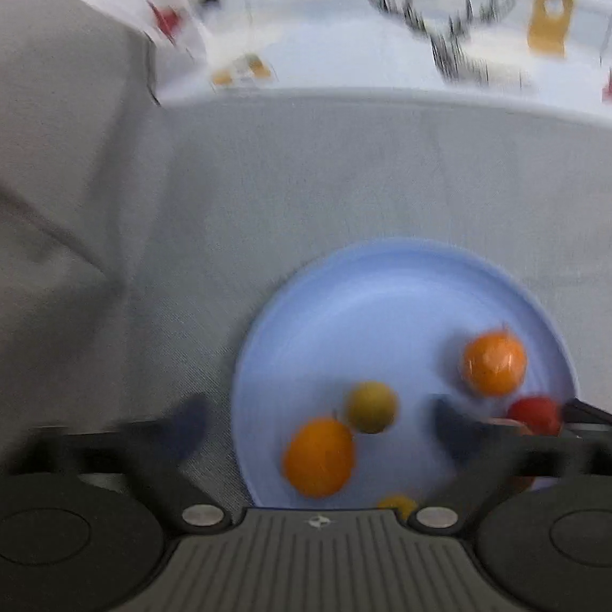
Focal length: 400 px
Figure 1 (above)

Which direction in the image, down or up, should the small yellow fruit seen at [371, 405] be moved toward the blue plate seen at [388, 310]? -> Up
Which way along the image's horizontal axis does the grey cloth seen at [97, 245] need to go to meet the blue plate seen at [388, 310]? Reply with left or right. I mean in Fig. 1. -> Right
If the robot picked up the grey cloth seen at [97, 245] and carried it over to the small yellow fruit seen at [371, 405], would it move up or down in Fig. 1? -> Down
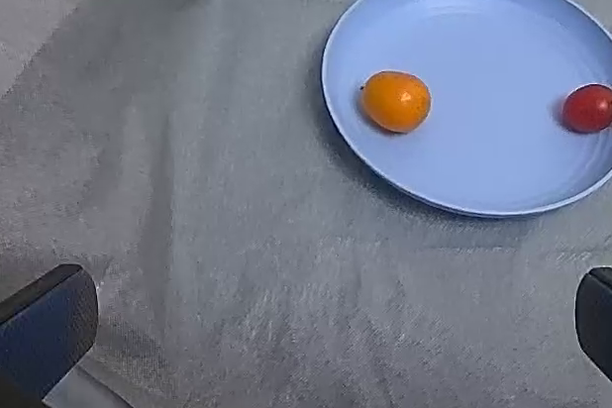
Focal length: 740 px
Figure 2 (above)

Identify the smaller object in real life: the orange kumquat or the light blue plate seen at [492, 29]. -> The orange kumquat
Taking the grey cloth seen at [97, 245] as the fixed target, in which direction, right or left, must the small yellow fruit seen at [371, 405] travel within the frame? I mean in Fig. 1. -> Left
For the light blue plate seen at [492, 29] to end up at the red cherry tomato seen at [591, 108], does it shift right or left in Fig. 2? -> Right
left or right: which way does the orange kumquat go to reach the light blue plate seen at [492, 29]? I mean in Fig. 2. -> Right
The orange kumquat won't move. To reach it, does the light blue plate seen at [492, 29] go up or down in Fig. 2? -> Down
